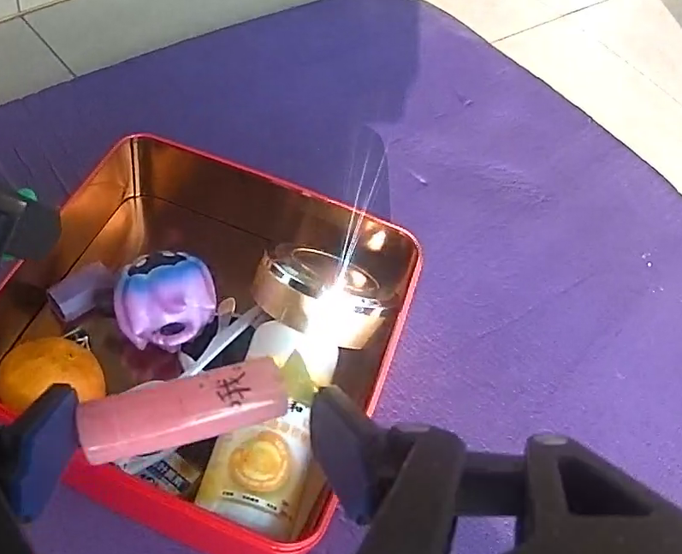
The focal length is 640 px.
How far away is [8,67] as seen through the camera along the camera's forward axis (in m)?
0.467

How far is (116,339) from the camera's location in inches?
11.99

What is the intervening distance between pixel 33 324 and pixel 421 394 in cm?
20.8

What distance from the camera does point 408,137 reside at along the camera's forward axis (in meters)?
0.474

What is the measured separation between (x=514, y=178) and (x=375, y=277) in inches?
7.15

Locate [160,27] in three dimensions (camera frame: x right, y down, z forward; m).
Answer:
(-0.157, -0.227, 0.534)

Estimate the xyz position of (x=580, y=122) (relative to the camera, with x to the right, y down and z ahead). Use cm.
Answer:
(22.2, -13.4, 54.3)

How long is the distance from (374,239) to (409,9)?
366 millimetres

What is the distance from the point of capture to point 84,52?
0.494m

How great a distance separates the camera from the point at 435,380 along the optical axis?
352 millimetres

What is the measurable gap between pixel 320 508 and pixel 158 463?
7.4 cm

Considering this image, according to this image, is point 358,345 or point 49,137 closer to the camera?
point 358,345

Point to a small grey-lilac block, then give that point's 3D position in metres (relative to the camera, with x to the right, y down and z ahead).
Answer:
[80,292], at (-0.132, 0.008, 0.307)

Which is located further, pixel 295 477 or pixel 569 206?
pixel 569 206

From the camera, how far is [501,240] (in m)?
0.428

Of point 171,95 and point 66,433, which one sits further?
point 171,95

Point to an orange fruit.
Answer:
(50, 373)

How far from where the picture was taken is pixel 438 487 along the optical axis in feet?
0.269

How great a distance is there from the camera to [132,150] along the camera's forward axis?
1.099 ft
